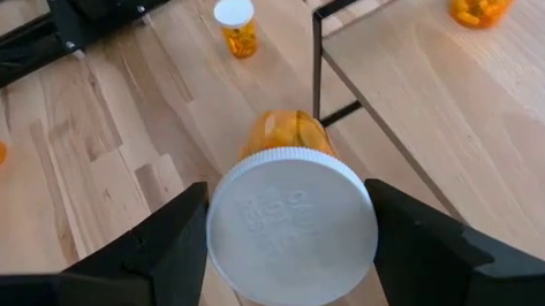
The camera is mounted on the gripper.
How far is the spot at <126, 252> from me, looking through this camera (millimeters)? 64 mm
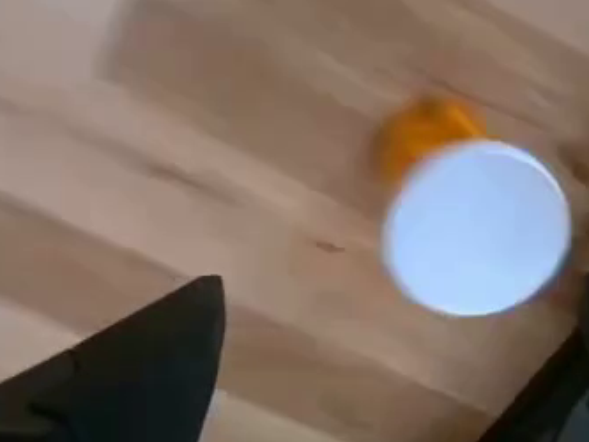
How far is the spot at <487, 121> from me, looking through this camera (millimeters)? 189 mm
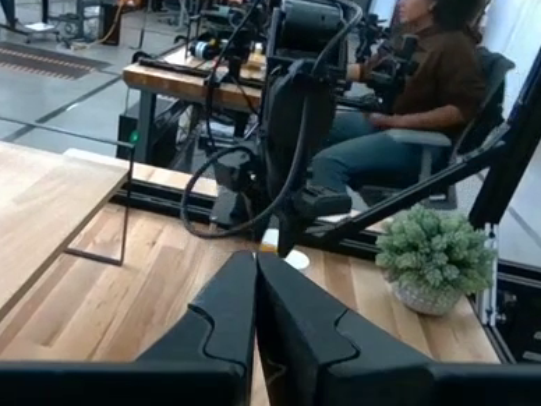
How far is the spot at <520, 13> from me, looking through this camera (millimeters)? 4555 mm
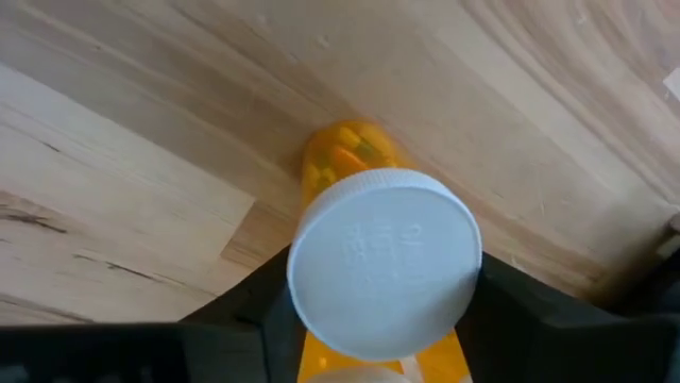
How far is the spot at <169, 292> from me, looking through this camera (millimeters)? 151 mm
